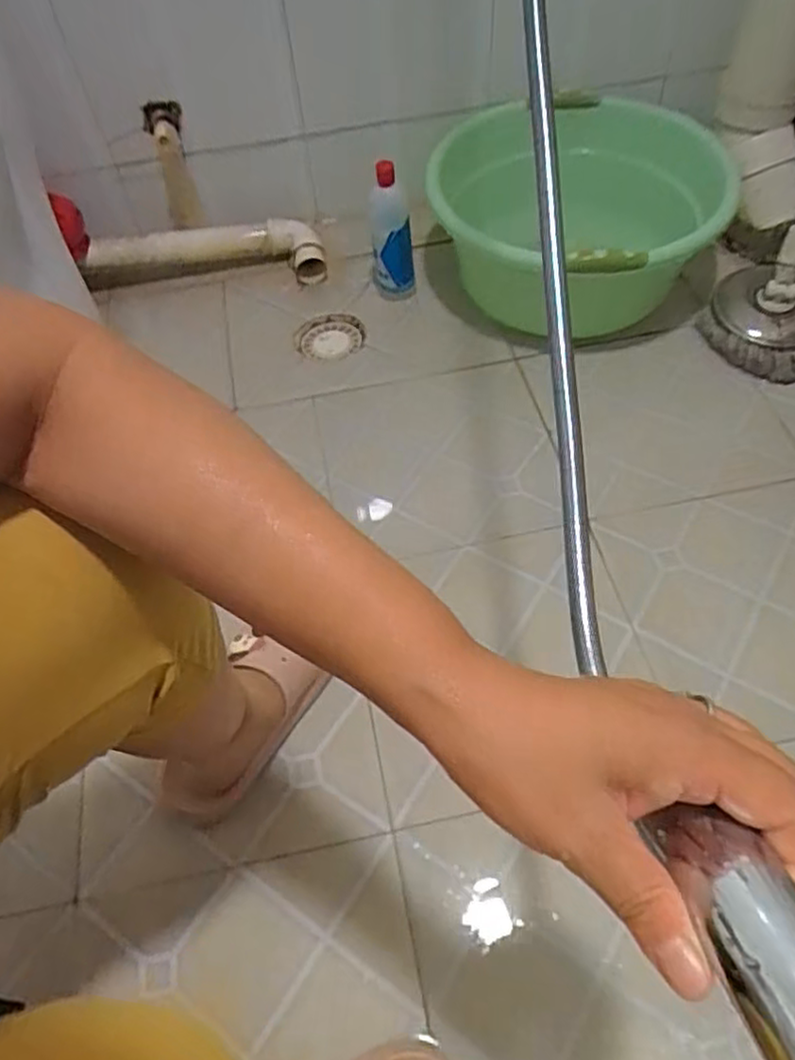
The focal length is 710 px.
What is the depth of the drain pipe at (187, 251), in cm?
114.3
